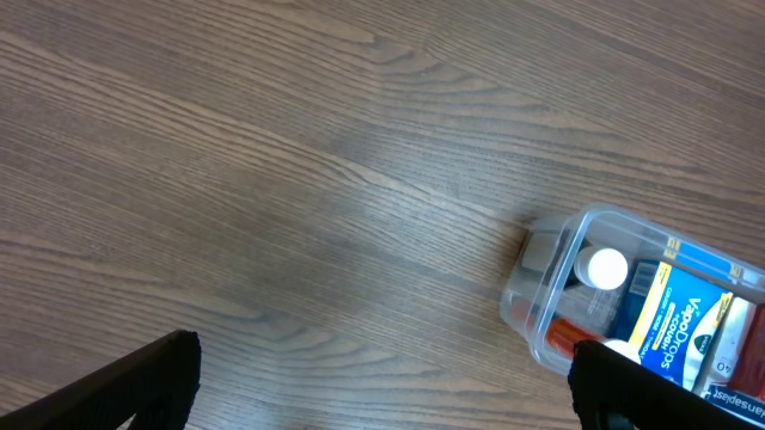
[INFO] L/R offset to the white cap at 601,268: Right 6.0 in.
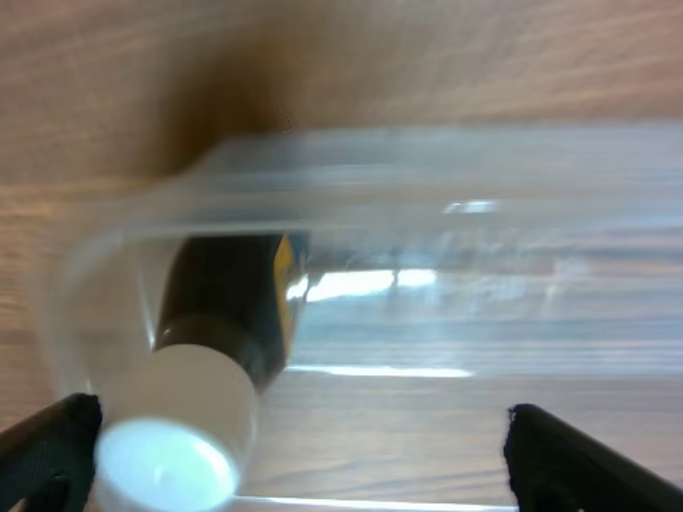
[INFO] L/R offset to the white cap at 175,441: Left 0.9 in.
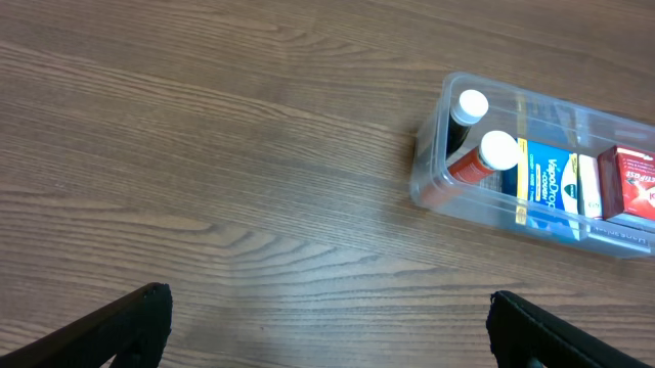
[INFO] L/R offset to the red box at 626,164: Right 13.4 in.
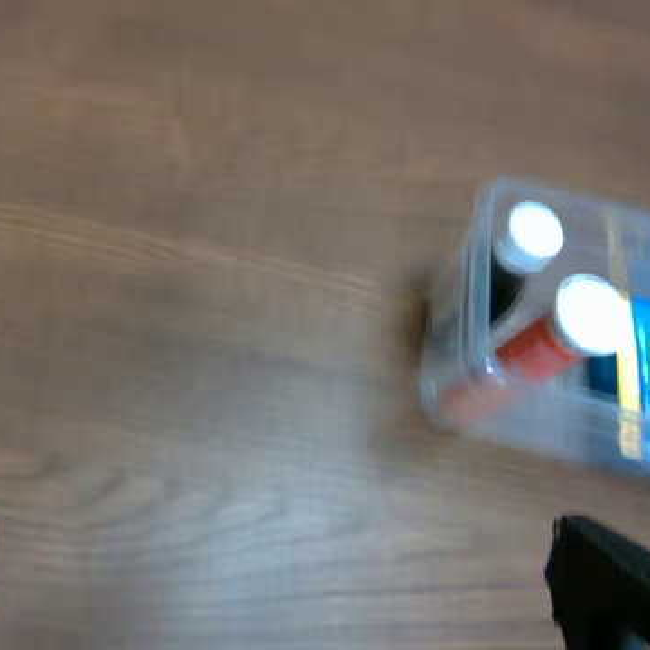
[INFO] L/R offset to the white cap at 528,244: Right 5.2 in.
